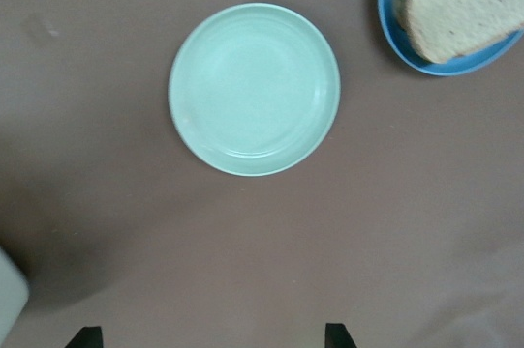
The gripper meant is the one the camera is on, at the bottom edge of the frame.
Question: Report the distance the bread slice at (468,1) lies ahead of the fingertips along the gripper's heading.
[A] 9.9 inches
[B] 21.0 inches
Answer: A

Question: What is the vertical displacement of the bread slice at (468,1) from the gripper axis in the end effector's frame?
[A] up: 9.6 inches
[B] down: 9.6 inches
Answer: A

Question: In this picture, the bread slice at (468,1) is left of the gripper or right?
[A] left
[B] right
Answer: B

